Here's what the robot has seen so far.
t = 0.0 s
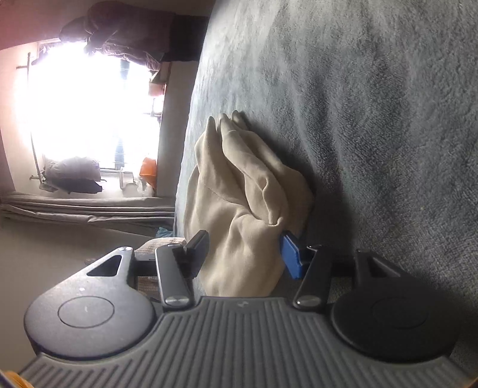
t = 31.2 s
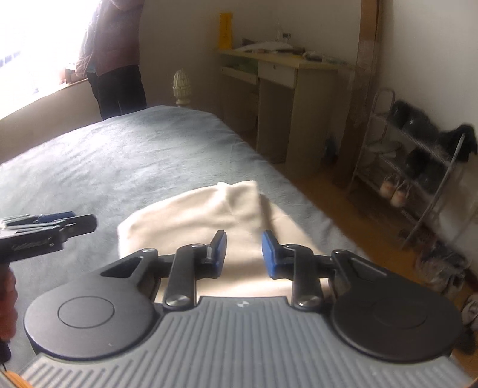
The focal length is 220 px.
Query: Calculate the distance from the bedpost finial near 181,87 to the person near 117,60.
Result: 47.2 cm.
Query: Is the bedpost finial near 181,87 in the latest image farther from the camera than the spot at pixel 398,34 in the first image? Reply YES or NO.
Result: YES.
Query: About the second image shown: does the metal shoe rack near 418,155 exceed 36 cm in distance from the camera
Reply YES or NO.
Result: YES.
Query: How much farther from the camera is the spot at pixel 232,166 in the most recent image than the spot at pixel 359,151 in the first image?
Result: 41.7 cm.
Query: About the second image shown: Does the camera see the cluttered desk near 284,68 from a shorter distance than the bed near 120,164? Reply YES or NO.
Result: NO.
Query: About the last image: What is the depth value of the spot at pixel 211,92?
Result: 156.3 cm.
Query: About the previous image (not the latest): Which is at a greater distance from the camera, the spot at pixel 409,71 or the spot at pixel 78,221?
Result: The spot at pixel 78,221.
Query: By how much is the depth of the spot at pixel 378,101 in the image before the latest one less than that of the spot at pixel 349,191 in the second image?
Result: 108.0 cm.
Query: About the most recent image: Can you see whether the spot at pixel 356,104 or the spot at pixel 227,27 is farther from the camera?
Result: The spot at pixel 227,27.
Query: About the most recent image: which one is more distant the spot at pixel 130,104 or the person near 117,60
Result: The spot at pixel 130,104.
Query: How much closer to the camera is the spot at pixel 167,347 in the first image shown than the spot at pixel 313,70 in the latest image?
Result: 88.5 cm.
